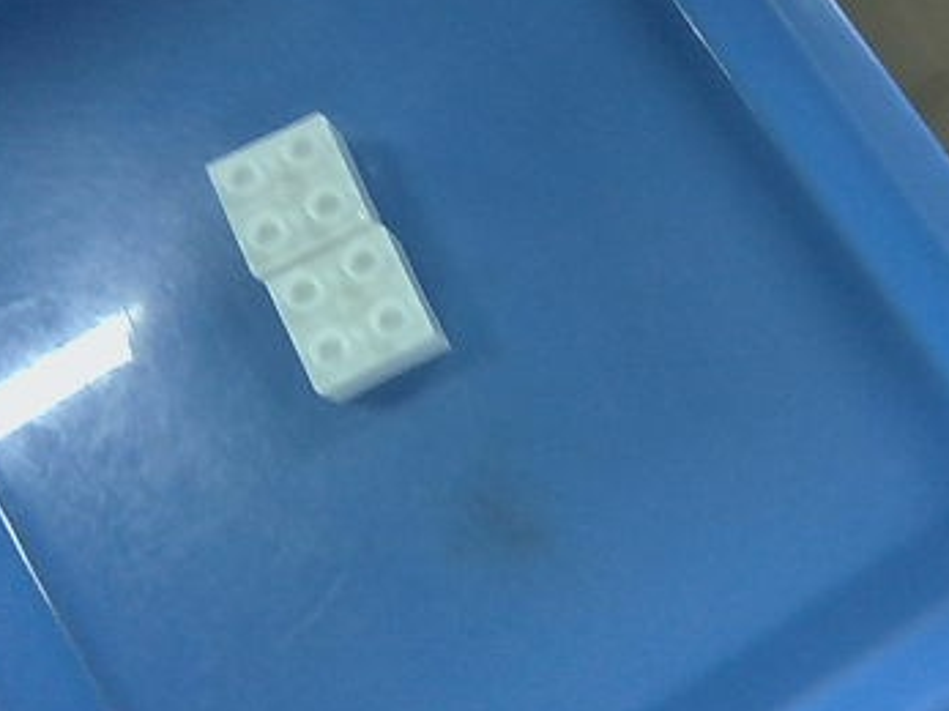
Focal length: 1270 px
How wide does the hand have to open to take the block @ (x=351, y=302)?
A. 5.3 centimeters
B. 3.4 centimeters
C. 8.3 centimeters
B

